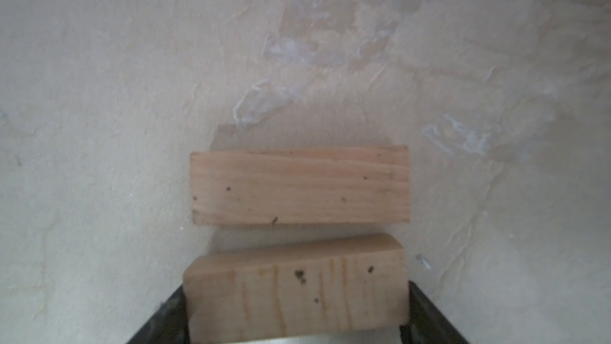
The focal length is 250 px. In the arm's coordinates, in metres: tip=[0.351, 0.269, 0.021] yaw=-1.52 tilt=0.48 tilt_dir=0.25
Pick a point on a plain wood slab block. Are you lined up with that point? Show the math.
Plain wood slab block: at (321, 287)
Spot straight below the gripper: (293, 301)
Gap right in the image ≈ 0.010 m
Gap up in the image ≈ 0.009 m
Image right, in the arm's axes = (cos(yaw), sin(yaw)) = (cos(-1.52), sin(-1.52)) = (0.051, -0.999)
Image up, in the arm's axes = (-sin(yaw), cos(yaw)) = (0.999, 0.051)
Move = gap right * image right + gap up * image up = 0.010 * (0.051, -0.999) + 0.009 * (0.999, 0.051) = (0.010, -0.010) m
Goal = tip + move = (0.351, 0.269) + (0.010, -0.010) = (0.361, 0.259) m
Length of the move = sqrt(0.010^2 + (-0.010)^2) = 0.014 m
Lined up (within 0.02 m)? 0.014 < 0.02, so yes
